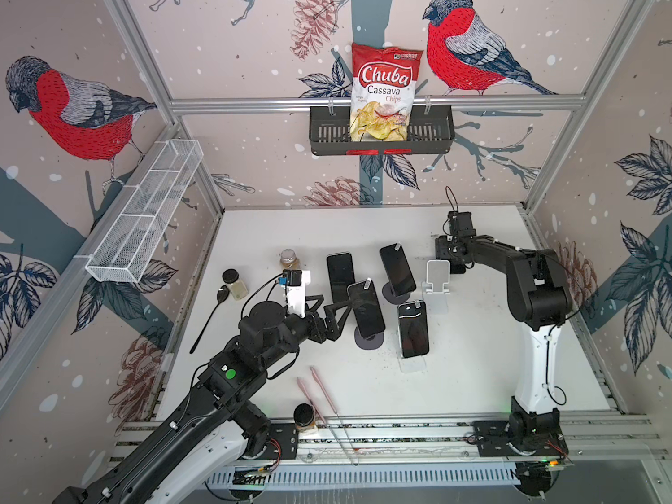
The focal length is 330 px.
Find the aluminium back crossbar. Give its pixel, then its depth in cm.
(326, 104), 92.2 cm
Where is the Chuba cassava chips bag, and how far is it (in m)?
(383, 81), 0.842 m
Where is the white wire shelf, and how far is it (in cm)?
(143, 225), 76.9 cm
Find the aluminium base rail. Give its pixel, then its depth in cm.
(439, 442), 75.7 cm
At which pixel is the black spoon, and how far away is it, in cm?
(222, 293), 98.8 cm
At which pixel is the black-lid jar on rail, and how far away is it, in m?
(304, 413), 0.701 m
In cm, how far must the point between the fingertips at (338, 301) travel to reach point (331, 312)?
10.2
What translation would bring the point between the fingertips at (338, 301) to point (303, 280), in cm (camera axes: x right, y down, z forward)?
-6.4, -5.7, -7.6
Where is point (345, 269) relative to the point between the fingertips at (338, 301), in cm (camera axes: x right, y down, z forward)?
0.8, -4.9, 18.3
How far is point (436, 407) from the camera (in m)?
0.793
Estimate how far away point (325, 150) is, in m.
0.934
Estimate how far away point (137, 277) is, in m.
0.664
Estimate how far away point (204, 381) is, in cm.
51.4
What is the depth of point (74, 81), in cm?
66.4
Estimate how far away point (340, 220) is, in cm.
125.2
